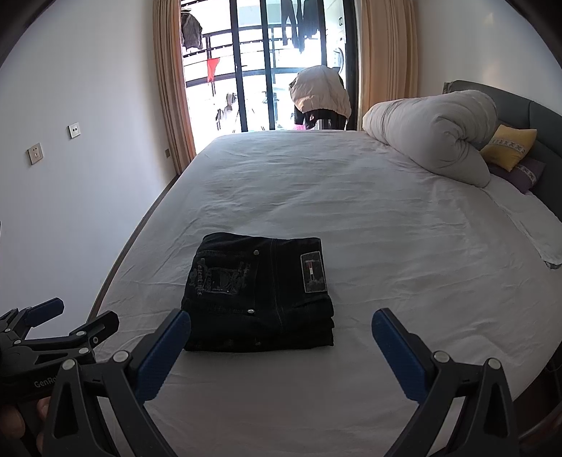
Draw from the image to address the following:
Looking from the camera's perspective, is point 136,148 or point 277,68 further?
point 277,68

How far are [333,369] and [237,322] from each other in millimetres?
165

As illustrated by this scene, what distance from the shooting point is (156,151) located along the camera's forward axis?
74.05 inches

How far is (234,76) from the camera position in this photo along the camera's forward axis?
2.207 m

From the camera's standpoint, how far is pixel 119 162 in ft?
4.411

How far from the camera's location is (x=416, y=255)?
0.450 m

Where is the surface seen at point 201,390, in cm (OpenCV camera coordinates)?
(-12.1, 24.3, 25.2)

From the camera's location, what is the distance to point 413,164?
3.086 ft

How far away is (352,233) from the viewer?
0.520 metres

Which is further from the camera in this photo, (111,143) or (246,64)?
(246,64)

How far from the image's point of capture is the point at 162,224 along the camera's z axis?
1.966ft

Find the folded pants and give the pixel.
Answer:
(258,294)

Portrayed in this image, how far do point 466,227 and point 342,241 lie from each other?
455mm

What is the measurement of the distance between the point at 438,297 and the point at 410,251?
0.461 ft

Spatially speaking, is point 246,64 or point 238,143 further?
point 246,64

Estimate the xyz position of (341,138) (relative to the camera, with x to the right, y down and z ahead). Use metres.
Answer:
(0.383, -0.577, 1.302)

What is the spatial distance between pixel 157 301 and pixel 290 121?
2647mm

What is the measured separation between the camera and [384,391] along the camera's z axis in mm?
233
